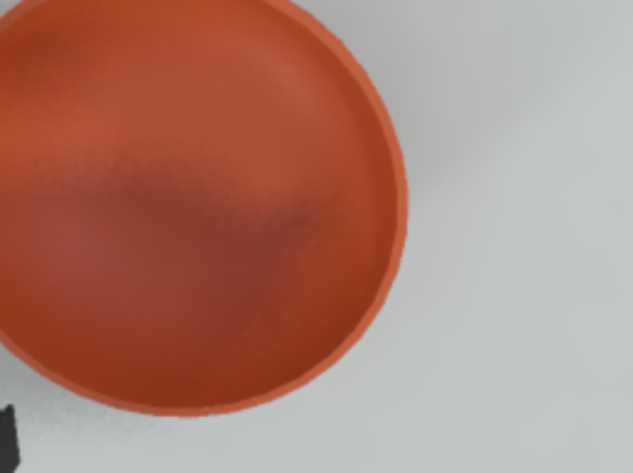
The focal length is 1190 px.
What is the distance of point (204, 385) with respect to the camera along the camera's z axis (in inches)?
14.54

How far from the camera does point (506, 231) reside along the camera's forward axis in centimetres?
38.1

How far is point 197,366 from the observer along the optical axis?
37.6 cm

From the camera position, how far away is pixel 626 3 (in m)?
0.351

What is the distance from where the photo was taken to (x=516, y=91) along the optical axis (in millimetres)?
364

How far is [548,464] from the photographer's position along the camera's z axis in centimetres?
40.9

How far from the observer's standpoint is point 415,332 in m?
0.396

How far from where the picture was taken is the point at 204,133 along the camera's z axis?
0.375 meters
